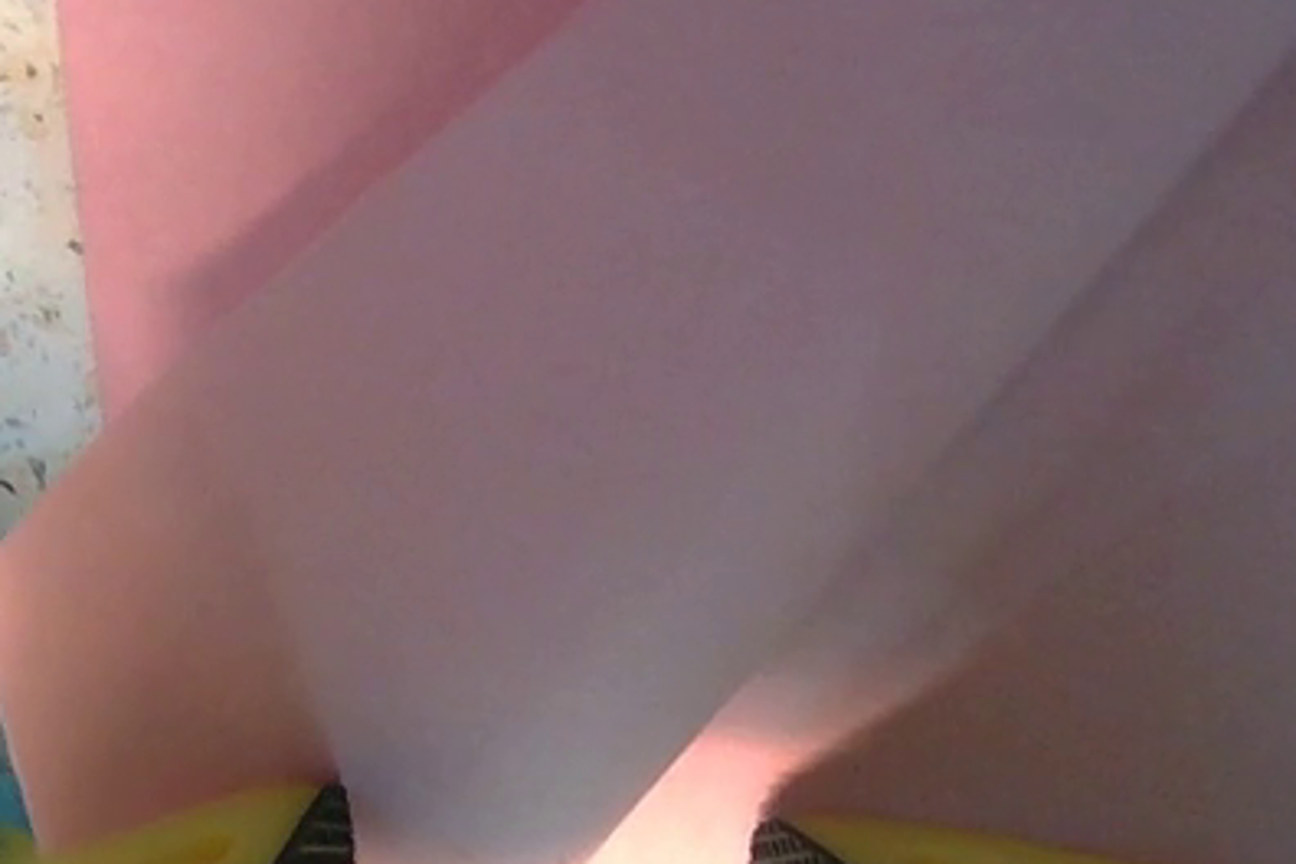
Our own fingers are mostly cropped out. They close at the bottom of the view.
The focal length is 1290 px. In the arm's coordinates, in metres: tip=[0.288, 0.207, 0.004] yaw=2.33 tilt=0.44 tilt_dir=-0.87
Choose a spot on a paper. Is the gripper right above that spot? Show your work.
Paper: pixel (754, 227)
Spot straight below the gripper: (580, 845)
Error right in the image ≈ 0.011 m
Error up in the image ≈ 0.049 m
Image right, in the arm's axes = (cos(yaw), sin(yaw)) = (cos(2.33), sin(2.33)) = (-0.688, 0.725)
Image up, in the arm's axes = (-sin(yaw), cos(yaw)) = (-0.725, -0.688)
Move = error right × image right + error up × image up = 0.011 × (-0.688, 0.725) + 0.049 × (-0.725, -0.688) = (-0.043, -0.026) m
Goal = tip + move = (0.288, 0.207) + (-0.043, -0.026) = (0.245, 0.181) m
Distance to move = √((-0.043)² + (-0.026)²) = 0.050 m
Lined up (within 0.02 m)? 0.050 ≥ 0.02, so no
